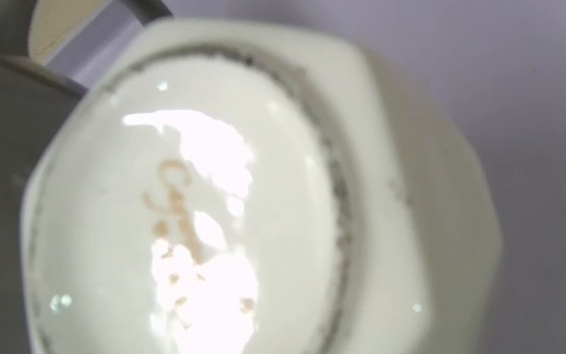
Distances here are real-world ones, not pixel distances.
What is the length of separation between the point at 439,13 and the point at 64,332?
15.5cm

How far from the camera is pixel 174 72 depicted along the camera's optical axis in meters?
0.064

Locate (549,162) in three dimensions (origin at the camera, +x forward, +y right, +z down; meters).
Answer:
(0.140, 0.089, -0.004)

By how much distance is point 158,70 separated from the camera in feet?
0.213

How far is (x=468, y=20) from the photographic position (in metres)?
0.163

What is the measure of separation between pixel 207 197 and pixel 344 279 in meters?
0.021

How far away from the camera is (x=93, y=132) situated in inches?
2.81

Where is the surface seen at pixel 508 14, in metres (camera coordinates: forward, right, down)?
(0.157, 0.081, -0.053)

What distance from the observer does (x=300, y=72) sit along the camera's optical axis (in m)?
0.058

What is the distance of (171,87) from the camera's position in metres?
0.064

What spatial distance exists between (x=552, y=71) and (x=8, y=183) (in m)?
0.157

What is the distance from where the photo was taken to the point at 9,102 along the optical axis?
0.319 feet

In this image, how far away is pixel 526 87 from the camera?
0.149 m

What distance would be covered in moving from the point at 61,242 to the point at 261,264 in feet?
0.112

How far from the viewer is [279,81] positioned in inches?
2.26

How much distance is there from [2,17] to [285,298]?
10.3 cm

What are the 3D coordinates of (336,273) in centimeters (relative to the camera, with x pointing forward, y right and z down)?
(5.2, 0.7, 1.1)
